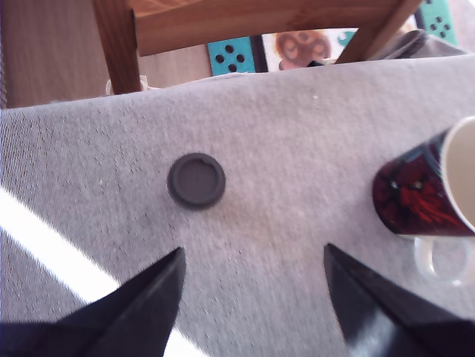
1. What does the capsule measure across (centimeters)?
3 centimetres
2. In this picture, how far from the camera is the tablecloth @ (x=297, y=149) (centimeters)?
26 centimetres
3. I'd like to know the distance between the cup @ (x=427, y=190) and the capsule @ (x=197, y=181). Use centimeters.
14 centimetres
4. Depth reading at the capsule (centimeters)?
20 centimetres
